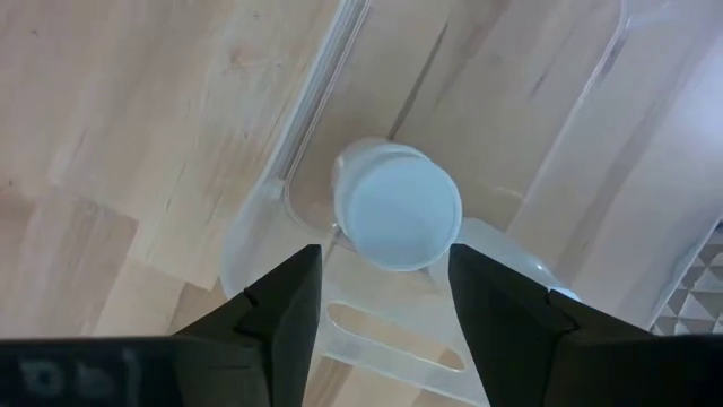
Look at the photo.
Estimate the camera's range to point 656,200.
20.4cm

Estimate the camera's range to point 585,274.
20.9cm

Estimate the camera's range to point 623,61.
18.4cm

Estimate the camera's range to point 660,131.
19.5cm

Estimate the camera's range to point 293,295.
7.3cm

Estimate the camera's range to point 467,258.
9.6cm

